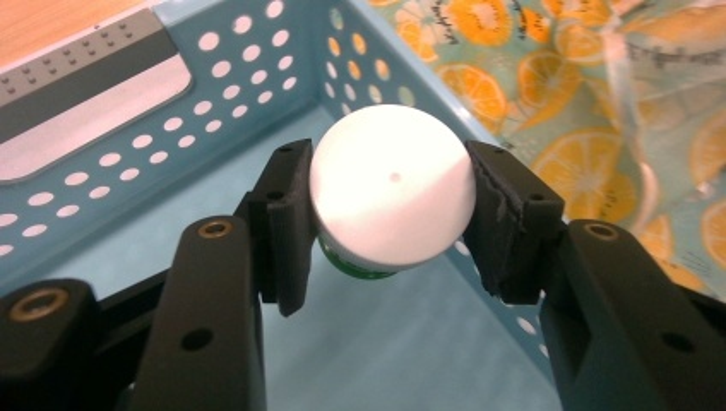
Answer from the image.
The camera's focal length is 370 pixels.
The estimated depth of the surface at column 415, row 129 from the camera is 3.4 inches.
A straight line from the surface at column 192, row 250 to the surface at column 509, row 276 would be 2.4 inches long.
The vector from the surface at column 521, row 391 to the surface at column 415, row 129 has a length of 6.1 inches.
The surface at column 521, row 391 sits 7.0 inches from the camera.
